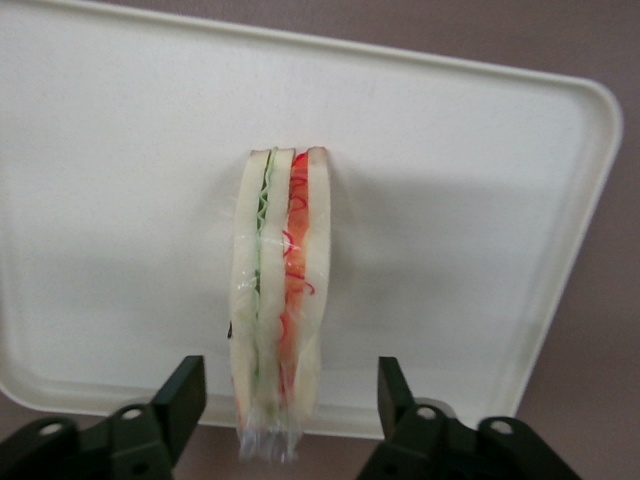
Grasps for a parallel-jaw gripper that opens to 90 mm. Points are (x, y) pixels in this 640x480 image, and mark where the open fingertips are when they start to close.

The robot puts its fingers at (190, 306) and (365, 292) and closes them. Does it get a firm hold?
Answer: Yes

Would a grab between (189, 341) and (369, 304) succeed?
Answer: Yes

